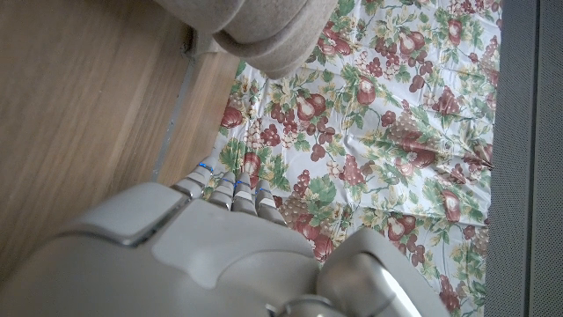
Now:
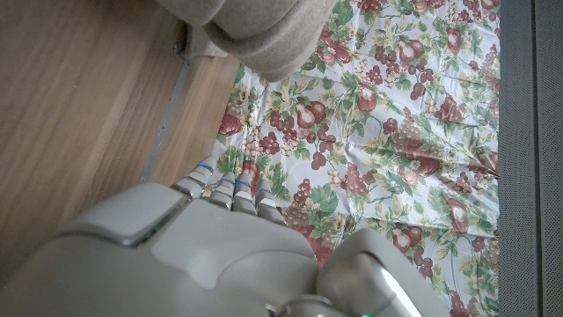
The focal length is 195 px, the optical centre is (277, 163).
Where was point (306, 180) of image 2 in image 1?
[306, 172]
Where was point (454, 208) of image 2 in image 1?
[447, 198]
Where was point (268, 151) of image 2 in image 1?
[269, 143]
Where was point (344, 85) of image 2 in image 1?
[344, 78]
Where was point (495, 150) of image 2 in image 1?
[490, 142]
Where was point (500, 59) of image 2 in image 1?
[501, 52]
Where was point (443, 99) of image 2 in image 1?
[442, 91]
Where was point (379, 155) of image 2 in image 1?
[377, 147]
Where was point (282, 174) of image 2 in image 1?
[283, 166]
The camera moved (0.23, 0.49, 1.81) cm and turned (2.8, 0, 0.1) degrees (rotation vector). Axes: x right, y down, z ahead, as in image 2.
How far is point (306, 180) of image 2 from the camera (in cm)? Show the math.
In image 1: (306, 172)
Lens distortion: small
Without the rotation = (306, 172) rotated by (-2.8, 0, -0.1) degrees = (306, 182)
Parallax in y = 182 - 180 = 2 px, too small to triangulate
Depth by eye ≈ 53.2 cm
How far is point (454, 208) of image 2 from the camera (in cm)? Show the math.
In image 1: (447, 198)
Lens distortion: small
Without the rotation = (447, 198) rotated by (-2.8, 0, -0.1) degrees = (449, 208)
Parallax in x = 449 - 454 = -5 px, too small to triangulate
Depth by eye ≈ 57.3 cm
